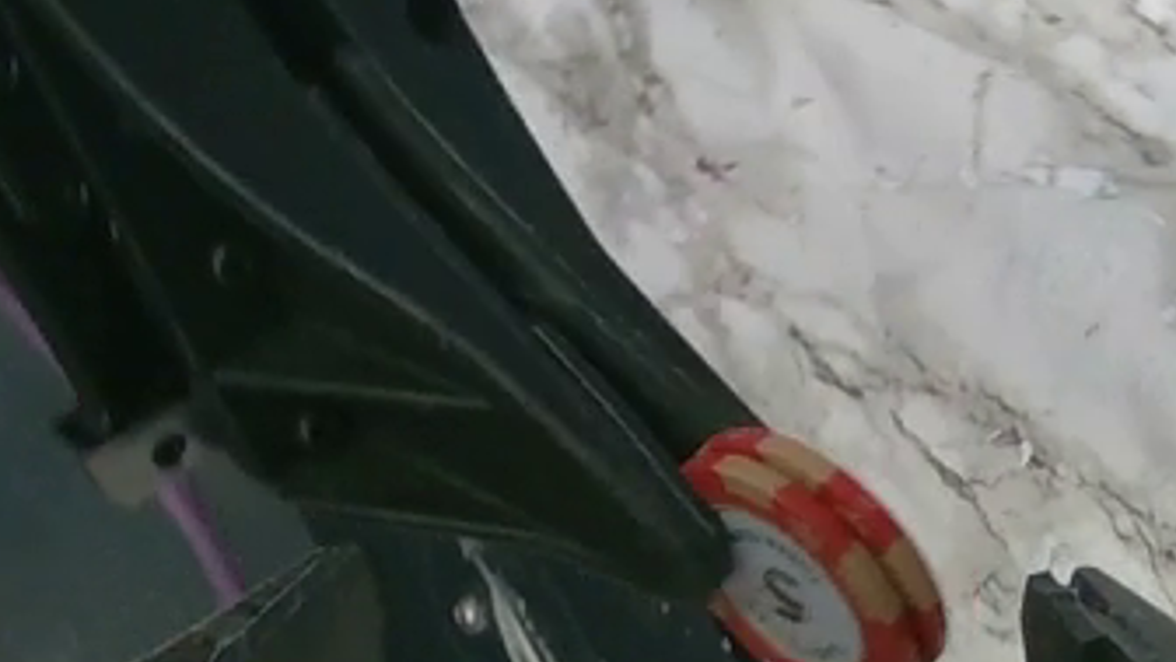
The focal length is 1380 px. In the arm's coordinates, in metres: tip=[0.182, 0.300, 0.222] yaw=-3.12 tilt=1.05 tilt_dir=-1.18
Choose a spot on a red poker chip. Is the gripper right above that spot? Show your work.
Red poker chip: pixel (806, 600)
Spot straight below the gripper: (818, 585)
Gap right in the picture ≈ -0.004 m
Gap up in the picture ≈ -0.002 m
Picture right, in the arm's axes = (cos(yaw), sin(yaw)) = (cos(-3.12), sin(-3.12)) = (-1.000, -0.022)
Picture up, in the arm's axes = (-sin(yaw), cos(yaw)) = (0.022, -1.000)
Move = gap right × picture right + gap up × picture up = -0.004 × (-1.000, -0.022) + (-0.002) × (0.022, -1.000) = (0.004, 0.002) m
New position = tip + move = (0.182, 0.300) + (0.004, 0.002) = (0.186, 0.302) m
Length of the move = √(0.004² + 0.002²) = 0.004 m
Lined up (within 0.02 m)? 0.004 < 0.02, so yes
